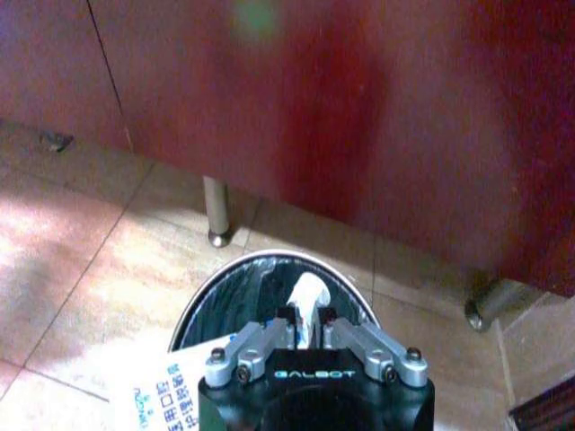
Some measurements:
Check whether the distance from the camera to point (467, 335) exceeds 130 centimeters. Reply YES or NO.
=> NO
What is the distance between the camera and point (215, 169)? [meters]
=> 0.513 meters
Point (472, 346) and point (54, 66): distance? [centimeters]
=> 89.4 centimeters
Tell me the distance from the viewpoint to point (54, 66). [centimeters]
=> 46.1 centimeters
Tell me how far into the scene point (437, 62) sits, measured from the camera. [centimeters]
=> 32.5 centimeters
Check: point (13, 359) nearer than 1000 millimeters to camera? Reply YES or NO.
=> YES
